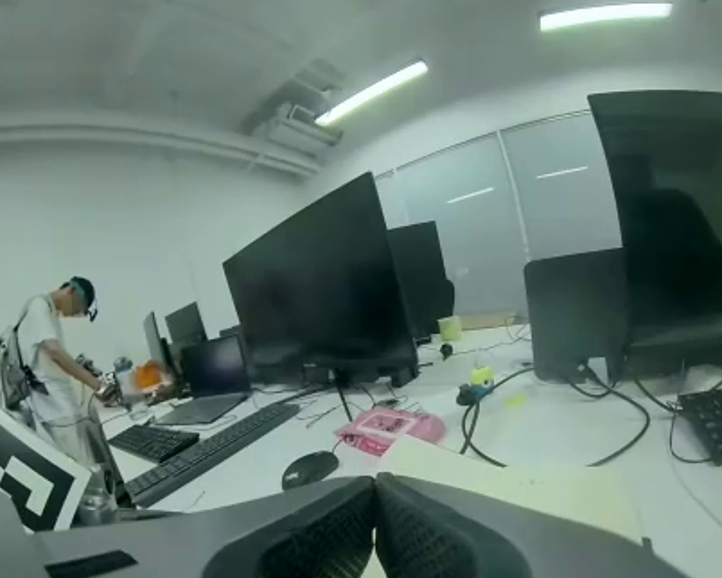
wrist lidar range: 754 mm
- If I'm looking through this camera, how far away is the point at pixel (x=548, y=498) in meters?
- Roughly 0.20 meters.
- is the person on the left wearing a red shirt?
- No, the shirt is white.
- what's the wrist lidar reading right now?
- The wrist lidar reads 754 mm.
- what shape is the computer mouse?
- A rounded oval.
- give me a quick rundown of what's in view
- It's an office with white desks holding monitors, keyboards, a mouse and loose cables. A person in a cap stands on the left, handling something at a desk. Long lights hang from the ceiling, and the gripper's jaws are at the bottom of the frame.
